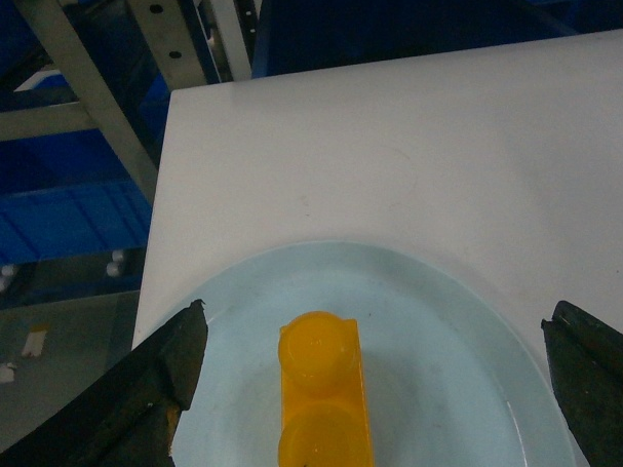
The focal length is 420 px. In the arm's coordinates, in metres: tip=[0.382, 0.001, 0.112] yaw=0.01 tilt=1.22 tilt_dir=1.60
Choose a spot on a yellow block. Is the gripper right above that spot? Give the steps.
Yellow block: pixel (320, 391)
Where the gripper would land: (378, 426)
Gap right in the image ≈ -0.018 m
Gap up in the image ≈ -0.001 m
Image right, in the arm's axes = (cos(yaw), sin(yaw)) = (cos(0.01), sin(0.01)) = (1.000, 0.010)
Image up, in the arm's axes = (-sin(yaw), cos(yaw)) = (-0.010, 1.000)
Move = gap right * image right + gap up * image up = -0.018 * (1.000, 0.010) + (-0.001) * (-0.010, 1.000) = (-0.018, -0.001) m
Goal = tip + move = (0.382, 0.001) + (-0.018, -0.001) = (0.364, 0.000) m
Length of the move = sqrt((-0.018)^2 + (-0.001)^2) = 0.018 m
Lined up (within 0.02 m)? 0.018 < 0.02, so yes
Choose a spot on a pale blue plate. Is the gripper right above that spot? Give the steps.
Pale blue plate: pixel (432, 323)
Where the gripper would land: (378, 426)
Gap right in the image ≈ 0.029 m
Gap up in the image ≈ 0.044 m
Image right, in the arm's axes = (cos(yaw), sin(yaw)) = (cos(0.01), sin(0.01)) = (1.000, 0.010)
Image up, in the arm's axes = (-sin(yaw), cos(yaw)) = (-0.010, 1.000)
Move = gap right * image right + gap up * image up = 0.029 * (1.000, 0.010) + 0.044 * (-0.010, 1.000) = (0.029, 0.044) m
Goal = tip + move = (0.382, 0.001) + (0.029, 0.044) = (0.411, 0.045) m
Length of the move = sqrt(0.029^2 + 0.044^2) = 0.053 m
Lined up (within 0.02 m)? 0.053 >= 0.02, so no
